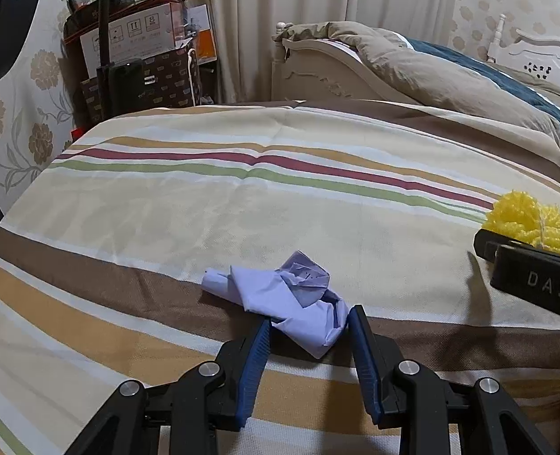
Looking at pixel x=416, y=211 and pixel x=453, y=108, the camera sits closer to pixel x=416, y=211.
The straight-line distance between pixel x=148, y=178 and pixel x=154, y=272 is 4 inches.
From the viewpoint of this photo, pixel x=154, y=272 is 6 inches away.
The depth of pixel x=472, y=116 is 11 inches.
